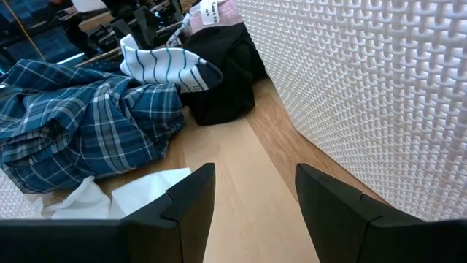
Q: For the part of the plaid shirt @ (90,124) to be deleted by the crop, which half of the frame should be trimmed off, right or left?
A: left
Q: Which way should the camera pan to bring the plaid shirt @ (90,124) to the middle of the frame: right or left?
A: left
